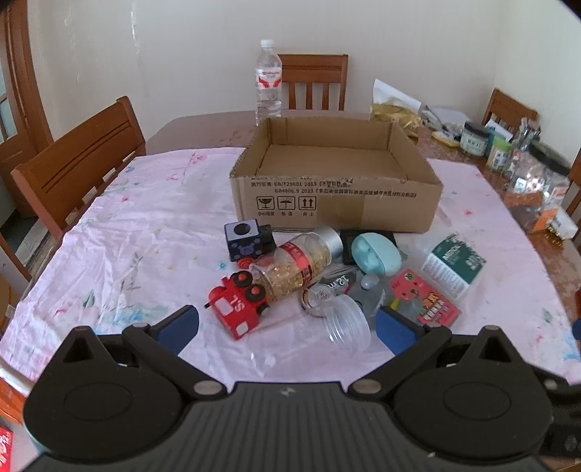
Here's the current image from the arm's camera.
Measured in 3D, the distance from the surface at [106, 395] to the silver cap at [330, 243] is 241 mm.
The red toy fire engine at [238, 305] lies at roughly 229 mm from the camera.
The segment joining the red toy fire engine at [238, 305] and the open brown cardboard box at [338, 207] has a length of 159 mm.
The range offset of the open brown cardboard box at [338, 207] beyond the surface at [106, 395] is 258 mm.
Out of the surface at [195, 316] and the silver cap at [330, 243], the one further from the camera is the silver cap at [330, 243].
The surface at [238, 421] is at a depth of 47 mm.
